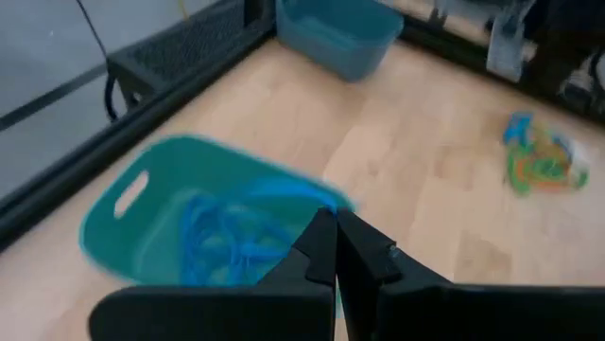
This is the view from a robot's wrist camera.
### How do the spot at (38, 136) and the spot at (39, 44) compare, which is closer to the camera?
The spot at (38, 136).

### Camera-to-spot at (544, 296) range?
0.035 meters.

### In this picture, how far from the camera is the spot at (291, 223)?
0.247 meters.

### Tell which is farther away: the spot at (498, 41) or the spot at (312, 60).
The spot at (498, 41).

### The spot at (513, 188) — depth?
0.331 meters.

